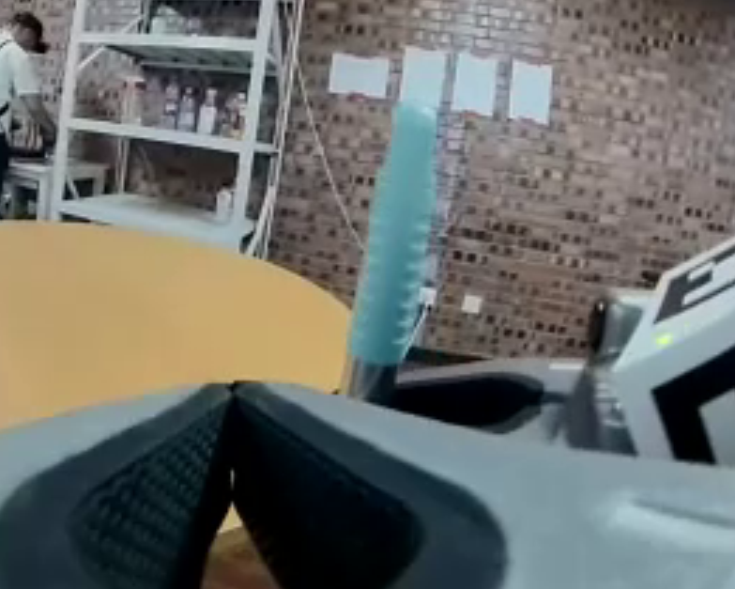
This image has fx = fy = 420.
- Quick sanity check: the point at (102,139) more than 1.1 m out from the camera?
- yes
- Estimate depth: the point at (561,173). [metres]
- It's roughly 2.27 m from the lens.
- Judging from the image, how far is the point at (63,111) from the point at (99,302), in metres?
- My estimate is 1.58 m.
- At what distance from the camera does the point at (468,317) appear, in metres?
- Roughly 2.51 m from the viewpoint.
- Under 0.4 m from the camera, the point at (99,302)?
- no
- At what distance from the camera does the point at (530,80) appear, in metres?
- The camera is 2.12 m from the point at (530,80).
